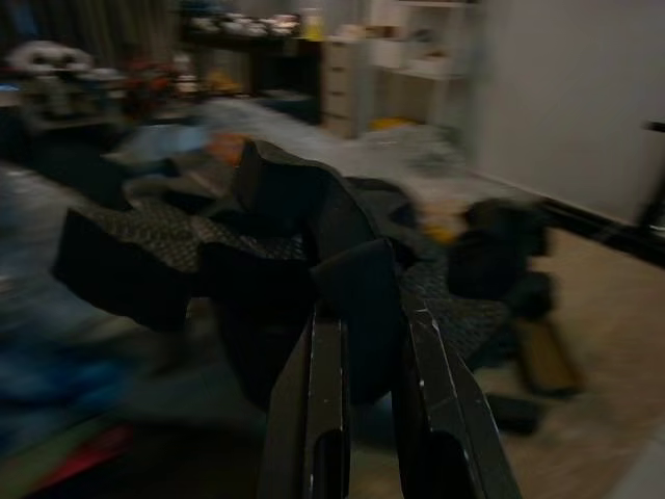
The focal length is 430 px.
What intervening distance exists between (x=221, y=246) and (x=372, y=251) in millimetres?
46

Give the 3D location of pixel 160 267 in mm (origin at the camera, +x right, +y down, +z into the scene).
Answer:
(-48, 5, 115)

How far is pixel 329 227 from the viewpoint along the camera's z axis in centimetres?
11.0

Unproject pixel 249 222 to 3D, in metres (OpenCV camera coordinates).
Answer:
(-0.025, -0.007, 0.120)

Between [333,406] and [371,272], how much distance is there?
30 mm

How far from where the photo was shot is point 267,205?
0.12 meters

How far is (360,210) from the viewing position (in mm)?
106

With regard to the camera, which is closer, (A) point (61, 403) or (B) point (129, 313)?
(B) point (129, 313)

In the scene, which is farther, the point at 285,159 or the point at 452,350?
the point at 285,159

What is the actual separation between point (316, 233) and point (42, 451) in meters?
0.17

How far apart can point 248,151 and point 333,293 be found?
0.06 meters

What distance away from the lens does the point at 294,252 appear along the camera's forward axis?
116mm

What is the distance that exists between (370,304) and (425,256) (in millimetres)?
52

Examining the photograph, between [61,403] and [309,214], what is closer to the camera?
[309,214]

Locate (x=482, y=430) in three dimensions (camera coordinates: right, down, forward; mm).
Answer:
(22, 28, 65)

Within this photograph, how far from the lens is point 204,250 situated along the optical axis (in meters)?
0.11

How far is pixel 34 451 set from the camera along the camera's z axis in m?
0.18

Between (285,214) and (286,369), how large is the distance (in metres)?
0.05

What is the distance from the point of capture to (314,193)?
0.382 ft

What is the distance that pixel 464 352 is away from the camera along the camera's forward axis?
4.22 inches

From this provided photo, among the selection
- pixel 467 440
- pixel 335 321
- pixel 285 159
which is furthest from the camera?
pixel 285 159

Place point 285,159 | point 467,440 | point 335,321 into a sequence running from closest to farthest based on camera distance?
point 467,440 < point 335,321 < point 285,159

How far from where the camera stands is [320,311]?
8.8 centimetres
